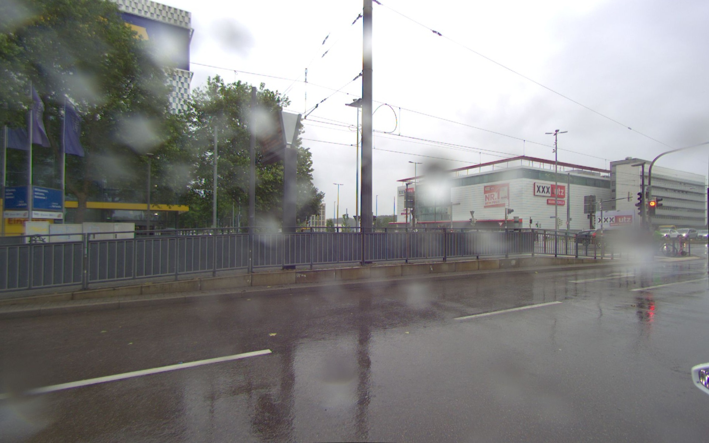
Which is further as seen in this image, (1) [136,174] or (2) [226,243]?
(1) [136,174]

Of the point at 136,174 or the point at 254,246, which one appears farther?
the point at 136,174

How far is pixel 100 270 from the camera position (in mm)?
6477

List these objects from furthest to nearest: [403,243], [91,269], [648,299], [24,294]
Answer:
[648,299] > [403,243] > [91,269] > [24,294]

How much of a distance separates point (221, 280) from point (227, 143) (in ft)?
116

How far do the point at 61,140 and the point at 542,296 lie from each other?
3348cm

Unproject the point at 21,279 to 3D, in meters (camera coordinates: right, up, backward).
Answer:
(-5.48, -0.86, -5.93)

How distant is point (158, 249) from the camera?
6.91m

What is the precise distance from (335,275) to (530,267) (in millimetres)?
7023

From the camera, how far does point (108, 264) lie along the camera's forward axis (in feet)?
21.3

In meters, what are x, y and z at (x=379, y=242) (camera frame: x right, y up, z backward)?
(0.59, -0.47, -9.56)

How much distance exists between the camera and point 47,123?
2913cm

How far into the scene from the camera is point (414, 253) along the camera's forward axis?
10.1m

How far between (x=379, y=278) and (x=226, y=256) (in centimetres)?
356

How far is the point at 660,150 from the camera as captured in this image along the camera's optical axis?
19.8 metres

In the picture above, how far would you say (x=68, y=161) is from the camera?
32.5 m

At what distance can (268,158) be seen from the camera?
923 centimetres

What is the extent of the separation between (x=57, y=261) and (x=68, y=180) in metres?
31.1

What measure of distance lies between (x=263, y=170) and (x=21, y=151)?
18.5 metres

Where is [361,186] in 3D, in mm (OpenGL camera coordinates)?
(112, 983, -9780)

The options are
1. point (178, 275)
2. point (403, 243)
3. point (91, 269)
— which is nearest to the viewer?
point (91, 269)

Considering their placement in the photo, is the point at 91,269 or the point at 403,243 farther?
the point at 403,243

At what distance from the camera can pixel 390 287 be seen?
9.24m
